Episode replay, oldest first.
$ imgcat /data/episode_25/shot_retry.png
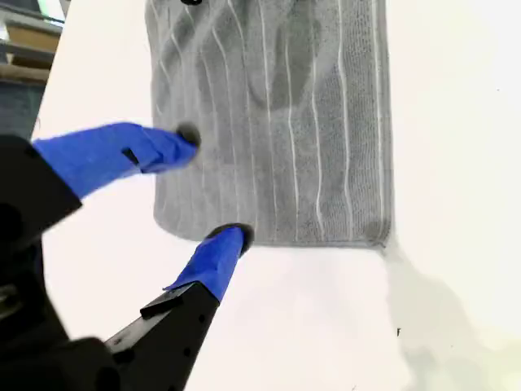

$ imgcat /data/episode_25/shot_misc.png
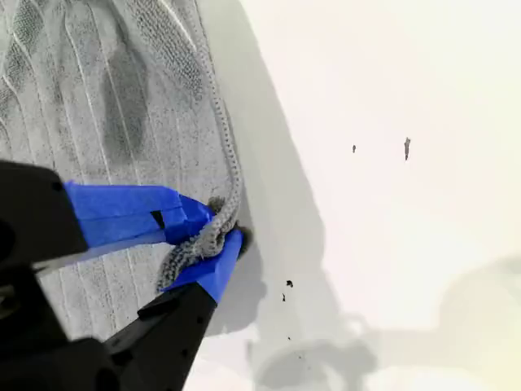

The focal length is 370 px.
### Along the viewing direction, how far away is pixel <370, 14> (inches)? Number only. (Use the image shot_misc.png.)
6.2

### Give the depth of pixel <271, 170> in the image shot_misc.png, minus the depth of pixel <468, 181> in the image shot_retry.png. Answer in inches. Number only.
-1.2

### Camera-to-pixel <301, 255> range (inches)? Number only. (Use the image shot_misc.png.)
7.3

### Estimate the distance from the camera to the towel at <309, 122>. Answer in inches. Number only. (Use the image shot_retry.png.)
10.3

